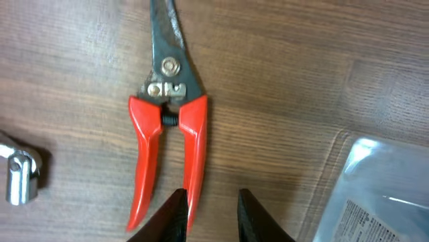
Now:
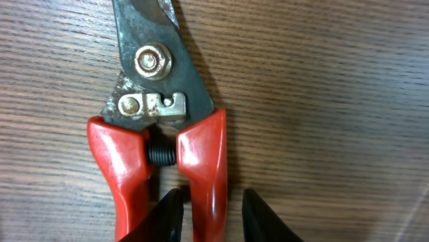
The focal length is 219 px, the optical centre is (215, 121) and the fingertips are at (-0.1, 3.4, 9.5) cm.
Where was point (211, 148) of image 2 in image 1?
[198, 116]
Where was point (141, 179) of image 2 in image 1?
[157, 132]
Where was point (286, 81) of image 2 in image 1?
[242, 83]
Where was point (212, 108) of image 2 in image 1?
[200, 94]
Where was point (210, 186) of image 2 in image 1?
[196, 139]
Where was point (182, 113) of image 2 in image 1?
[183, 95]
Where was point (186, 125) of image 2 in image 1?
[184, 102]
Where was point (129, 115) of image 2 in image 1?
[153, 95]
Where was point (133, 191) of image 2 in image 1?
[151, 139]
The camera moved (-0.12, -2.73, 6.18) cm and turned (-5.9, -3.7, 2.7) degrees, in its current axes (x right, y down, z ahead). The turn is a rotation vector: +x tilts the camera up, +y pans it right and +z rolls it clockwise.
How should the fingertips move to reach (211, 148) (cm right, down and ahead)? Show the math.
Same point in image 1: (198, 116)
Lens distortion: small
Without the rotation = (198, 116) rotated by (5.9, 3.7, -2.7) degrees = (211, 94)
Shift in y = 94 − 148 = -54 px
Pixels from centre = 94 − 121 = -27 px
Depth = (focal length × move down − pixels from centre × move ahead) ÷ shift = (219 × (-2.73) − (-27) × 6.18) ÷ (-54) = (-597.87 − (-166.86)) ÷ (-54) = -431.01 ÷ (-54) = 8.0 cm
Right of the camera = (x − centre x) × depth ÷ focal length = (211 − 215) × 8.0 ÷ 219 = -0.1 cm
Down from the camera = (y − centre y) × depth ÷ focal length = (148 − 121) × 8.0 ÷ 219 = 1.0 cm
From the fingertips = (right, down, depth) − fingertips = (-0.1, 1.0, 8.0) − (-0.1, 3.4, 9.5) = (0.0, -2.4, -1.5) cm
Between the fingers? no
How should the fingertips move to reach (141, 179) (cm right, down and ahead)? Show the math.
Same point in image 1: (157, 132)
Lens distortion: small
Without the rotation = (157, 132) rotated by (5.9, 3.7, -2.7) degrees = (172, 112)
Shift in y = 112 − 179 = -67 px
Pixels from centre = 112 − 121 = -9 px
Depth = (focal length × move down − pixels from centre × move ahead) ÷ shift = (219 × (-2.73) − (-9) × 6.18) ÷ (-67) = (-597.87 − (-55.62)) ÷ (-67) = -542.25 ÷ (-67) = 8.1 cm
Right of the camera = (x − centre x) × depth ÷ focal length = (141 − 215) × 8.1 ÷ 219 = -2.7 cm
Down from the camera = (y − centre y) × depth ÷ focal length = (179 − 121) × 8.1 ÷ 219 = 2.1 cm
From the fingertips = (right, down, depth) − fingertips = (-2.7, 2.1, 8.1) − (-0.1, 3.4, 9.5) = (-2.6, -1.3, -1.4) cm
Between the fingers? maybe
